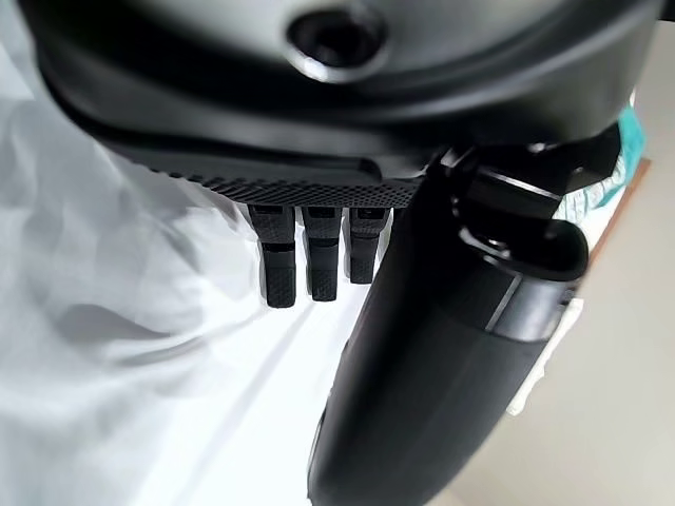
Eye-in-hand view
Please tell me the depth of pixel (194, 345) as seen from the camera. (Unit: cm) Round it. Return JSON. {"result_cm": 16}
Please tell me the depth of pixel (34, 27) as seen from the camera. (Unit: cm) Round it. Return JSON. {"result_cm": 4}
Please tell me the depth of pixel (305, 162) as seen from the camera. (Unit: cm) Round it. Return JSON. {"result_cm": 6}
Please tell me the depth of pixel (197, 432) as seen from the camera. (Unit: cm) Round it. Return JSON. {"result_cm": 19}
Please tell me the depth of pixel (139, 221) as seen from the camera. (Unit: cm) Round it. Return JSON. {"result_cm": 14}
Please tell me the depth of pixel (328, 181) as seen from the camera. (Unit: cm) Round it. Return JSON. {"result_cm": 7}
Quick one: depth of pixel (180, 270)? (Unit: cm) Round it. Return JSON. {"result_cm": 15}
distance pixel (180, 270) and pixel (34, 27)
(Unit: cm) Round it. Return JSON. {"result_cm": 12}
